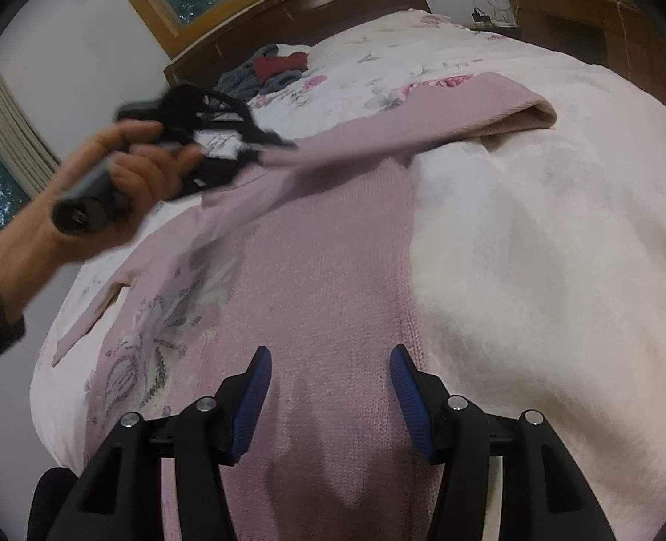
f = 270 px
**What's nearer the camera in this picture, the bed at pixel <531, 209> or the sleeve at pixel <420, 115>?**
The bed is the nearer one.

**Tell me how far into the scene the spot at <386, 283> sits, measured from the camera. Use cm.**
Looks like 15.6 cm.

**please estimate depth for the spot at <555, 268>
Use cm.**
The spot at <555, 268> sits about 10.5 cm away.

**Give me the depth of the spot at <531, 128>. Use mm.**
Approximately 179 mm.

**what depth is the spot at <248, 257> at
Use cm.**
The camera is 25.2 cm from the spot at <248, 257>.

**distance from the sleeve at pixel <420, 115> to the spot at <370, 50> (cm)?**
Approximately 77.9 cm.

